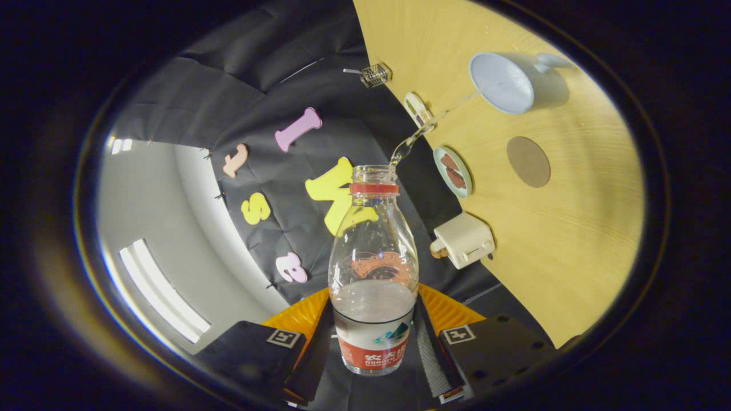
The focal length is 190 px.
(1) How far is the spot at <499, 198> from me, looking through this camera? [millimetres] No need to be exact. Just the number.
Solution: 342
(2) Camera-to-spot at <522, 234> range? [millimetres] No need to be exact. Just the number.
Solution: 293
(3) Is the spot at <303, 281> farther from the camera than the spot at <298, 84>? (Y/N)
Solution: Y
(4) Camera-wise, the spot at <491, 253> or the spot at <378, 234>, which is closer?
Solution: spot at <378, 234>
